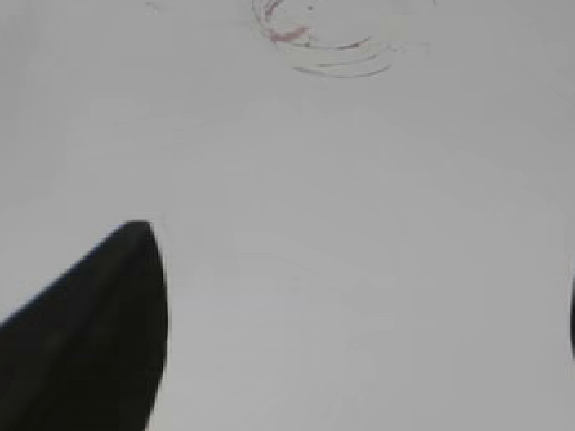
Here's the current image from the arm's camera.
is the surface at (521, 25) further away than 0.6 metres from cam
No.
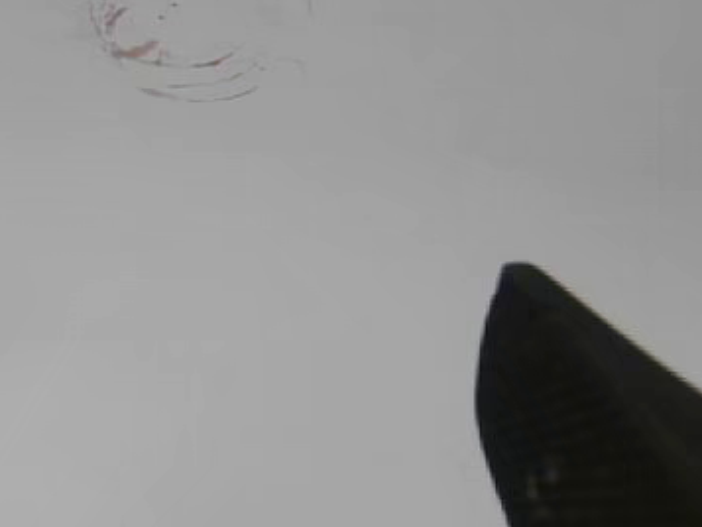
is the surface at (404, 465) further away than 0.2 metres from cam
Yes.
